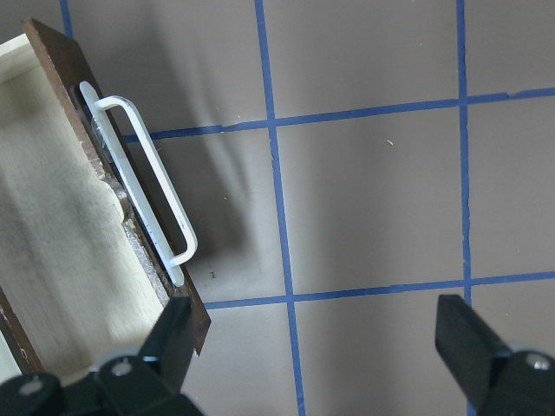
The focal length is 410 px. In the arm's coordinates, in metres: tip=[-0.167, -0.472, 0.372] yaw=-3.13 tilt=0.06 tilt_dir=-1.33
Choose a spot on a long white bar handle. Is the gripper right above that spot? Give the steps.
Long white bar handle: pixel (99, 106)
Where the gripper would land: (303, 192)
Offset right in the picture: about -0.181 m
Offset up in the picture: about 0.099 m
Picture right, in the arm's axes = (cos(yaw), sin(yaw)) = (cos(-3.13), sin(-3.13)) = (-1.000, -0.012)
Picture up, in the arm's axes = (-sin(yaw), cos(yaw)) = (0.012, -1.000)
Move = offset right * picture right + offset up * picture up = -0.181 * (-1.000, -0.012) + 0.099 * (0.012, -1.000) = (0.182, -0.097) m
Target = tip + move = (-0.167, -0.472) + (0.182, -0.097) = (0.015, -0.569) m
Distance to move = sqrt(0.182^2 + (-0.097)^2) = 0.206 m
Lined up (within 0.02 m)? 0.206 >= 0.02, so no
